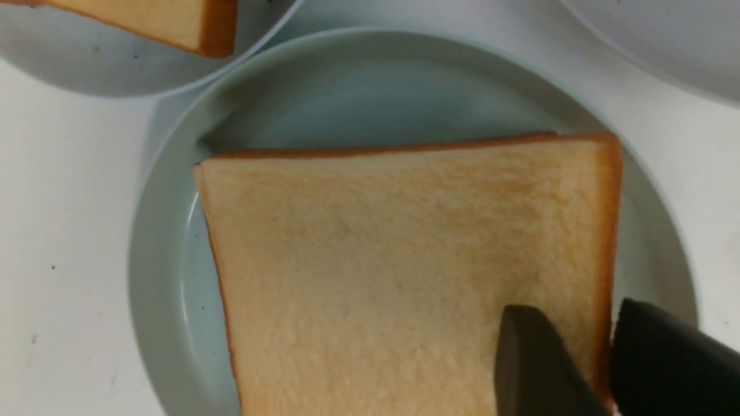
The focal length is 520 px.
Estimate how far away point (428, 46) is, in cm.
15.0
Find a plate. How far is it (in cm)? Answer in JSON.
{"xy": [165, 259], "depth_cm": 20.5}
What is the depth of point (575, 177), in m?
0.11
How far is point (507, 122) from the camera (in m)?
0.16
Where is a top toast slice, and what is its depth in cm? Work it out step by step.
Position in the image: (375, 259)
Endpoints: (221, 291), (613, 269)
Apparent size = √((613 − 221)² + (291 − 269)²) = 393 px
Actual size ≈ 10.4 cm
Distance from the camera = focal length × actual size / apparent size = 520 × 10.4 / 393 = 13.8 cm
